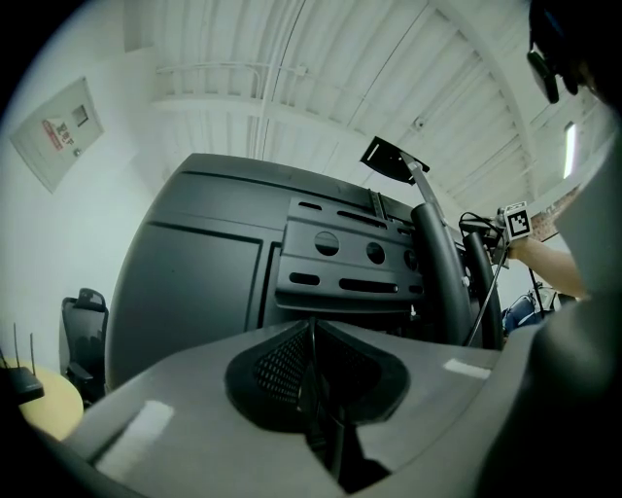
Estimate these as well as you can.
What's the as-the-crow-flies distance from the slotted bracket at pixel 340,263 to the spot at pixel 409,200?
around 98.1 inches

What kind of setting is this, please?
An indoor room with white walls

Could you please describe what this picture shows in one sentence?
A fisheye view from a gripper shows the back of a large dark panel with a slotted mounting bracket, on a stand in a white-walled room, with a person's arm visible on the right.

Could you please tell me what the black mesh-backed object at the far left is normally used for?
Sitting on

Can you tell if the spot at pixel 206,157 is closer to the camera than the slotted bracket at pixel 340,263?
no

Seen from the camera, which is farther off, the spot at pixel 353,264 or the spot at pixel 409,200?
the spot at pixel 409,200

